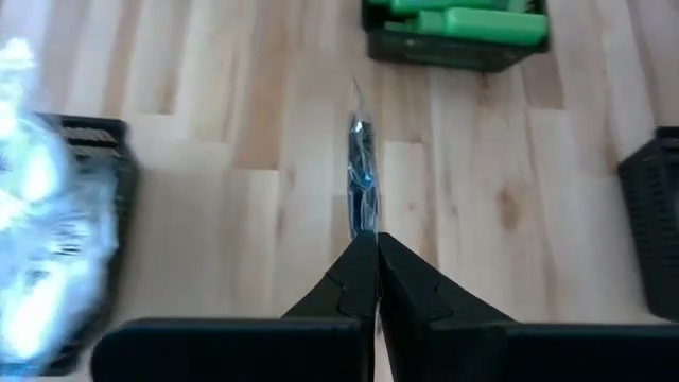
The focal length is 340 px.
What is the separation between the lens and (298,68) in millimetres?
315

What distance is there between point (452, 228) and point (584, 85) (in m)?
0.21

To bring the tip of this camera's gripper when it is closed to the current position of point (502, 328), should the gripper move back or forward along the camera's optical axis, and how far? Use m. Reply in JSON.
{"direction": "back", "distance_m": 0.072}

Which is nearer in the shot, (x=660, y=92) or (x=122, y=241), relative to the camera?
(x=122, y=241)

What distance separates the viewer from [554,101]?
1.078 ft

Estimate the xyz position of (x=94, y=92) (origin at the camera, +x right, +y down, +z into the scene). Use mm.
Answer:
(-213, -87, 293)

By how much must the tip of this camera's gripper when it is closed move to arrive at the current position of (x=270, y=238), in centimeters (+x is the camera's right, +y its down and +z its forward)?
(-6.8, 1.6, 16.6)

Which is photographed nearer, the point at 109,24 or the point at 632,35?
the point at 109,24

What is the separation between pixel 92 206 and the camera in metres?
0.21

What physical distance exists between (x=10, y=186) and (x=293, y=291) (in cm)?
18.9

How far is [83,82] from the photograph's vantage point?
11.59 inches

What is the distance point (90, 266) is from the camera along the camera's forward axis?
0.19 m

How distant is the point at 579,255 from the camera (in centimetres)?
29.2

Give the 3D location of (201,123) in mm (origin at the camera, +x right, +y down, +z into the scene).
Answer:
(-121, -60, 294)

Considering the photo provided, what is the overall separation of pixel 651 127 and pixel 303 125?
1.102 ft

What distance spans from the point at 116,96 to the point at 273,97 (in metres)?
0.14

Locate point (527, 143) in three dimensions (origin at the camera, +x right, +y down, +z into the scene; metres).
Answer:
(0.172, -0.046, 0.315)

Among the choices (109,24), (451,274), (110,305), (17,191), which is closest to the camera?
(17,191)

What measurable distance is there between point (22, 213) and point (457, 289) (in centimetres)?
25.7

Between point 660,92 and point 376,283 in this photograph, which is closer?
point 376,283

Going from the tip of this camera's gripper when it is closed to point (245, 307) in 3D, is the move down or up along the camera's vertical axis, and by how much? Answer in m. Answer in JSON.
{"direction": "down", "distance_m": 0.067}

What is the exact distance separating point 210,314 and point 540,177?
301mm

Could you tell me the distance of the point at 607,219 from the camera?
0.30 m

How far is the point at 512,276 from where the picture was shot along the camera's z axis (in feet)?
0.93

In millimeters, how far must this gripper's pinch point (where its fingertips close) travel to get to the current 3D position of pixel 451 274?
193

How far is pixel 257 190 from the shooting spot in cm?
28.4

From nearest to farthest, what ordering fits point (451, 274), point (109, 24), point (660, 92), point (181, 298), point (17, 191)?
point (17, 191), point (181, 298), point (451, 274), point (109, 24), point (660, 92)
